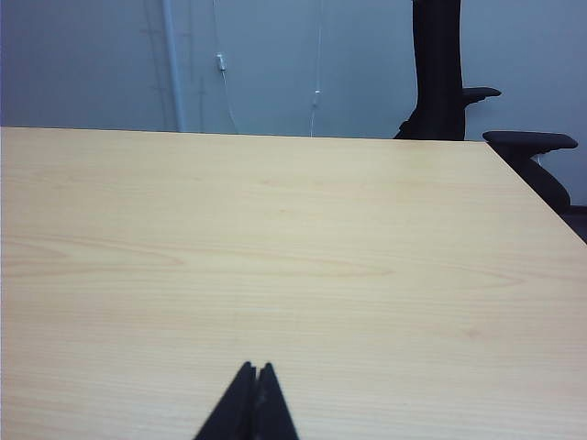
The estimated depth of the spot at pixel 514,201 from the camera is fifty-two centimetres.
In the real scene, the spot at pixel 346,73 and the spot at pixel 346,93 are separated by nine centimetres, point to point.
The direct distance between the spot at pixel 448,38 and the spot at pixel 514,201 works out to eighty-one centimetres.
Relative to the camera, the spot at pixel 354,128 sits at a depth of one hundred ninety-six centimetres.
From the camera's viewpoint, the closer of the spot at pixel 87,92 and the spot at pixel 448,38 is the spot at pixel 448,38.
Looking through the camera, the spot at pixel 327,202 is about fifty-one centimetres away.
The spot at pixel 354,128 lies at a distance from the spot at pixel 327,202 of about one hundred fifty-two centimetres.
